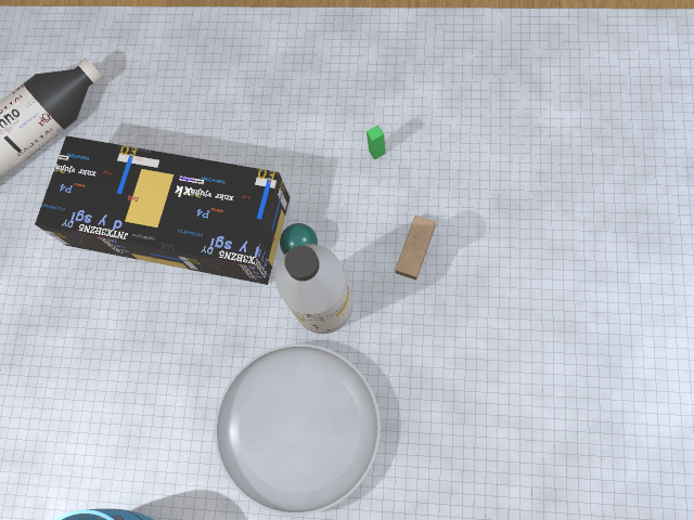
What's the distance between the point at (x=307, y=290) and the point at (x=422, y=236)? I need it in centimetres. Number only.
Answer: 19.1
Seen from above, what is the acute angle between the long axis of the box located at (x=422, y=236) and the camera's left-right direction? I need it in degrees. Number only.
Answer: 70
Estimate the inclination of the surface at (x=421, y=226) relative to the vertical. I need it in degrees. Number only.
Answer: 90
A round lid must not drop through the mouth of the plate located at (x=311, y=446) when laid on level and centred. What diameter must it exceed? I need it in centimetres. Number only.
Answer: 16.8
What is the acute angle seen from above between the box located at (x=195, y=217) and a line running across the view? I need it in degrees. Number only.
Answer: 12
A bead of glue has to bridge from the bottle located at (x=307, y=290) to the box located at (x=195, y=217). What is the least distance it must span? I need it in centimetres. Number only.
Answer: 3.5
